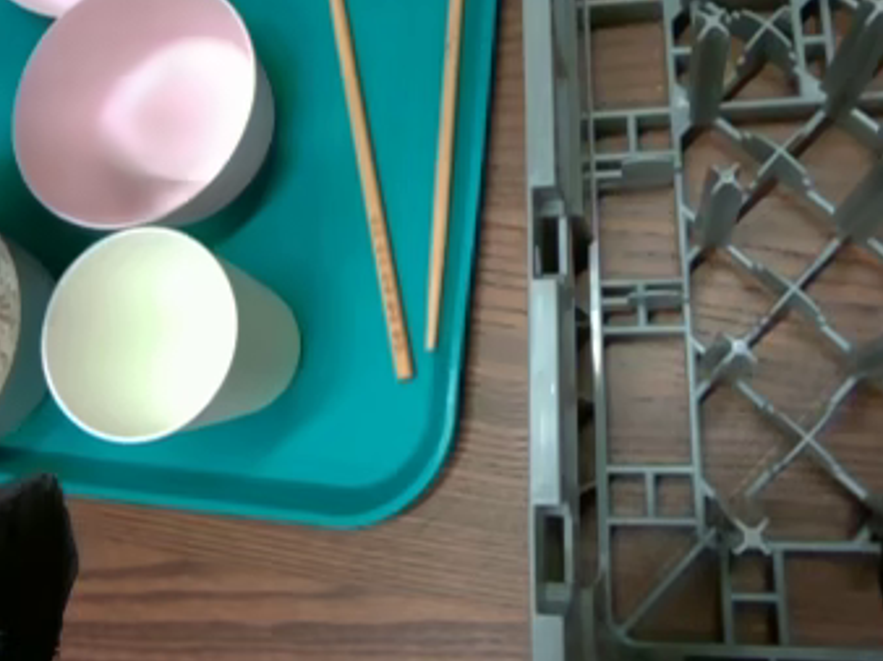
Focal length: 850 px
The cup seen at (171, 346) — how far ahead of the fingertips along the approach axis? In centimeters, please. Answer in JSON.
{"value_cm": 19.6}
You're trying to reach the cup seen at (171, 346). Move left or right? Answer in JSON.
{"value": "left"}
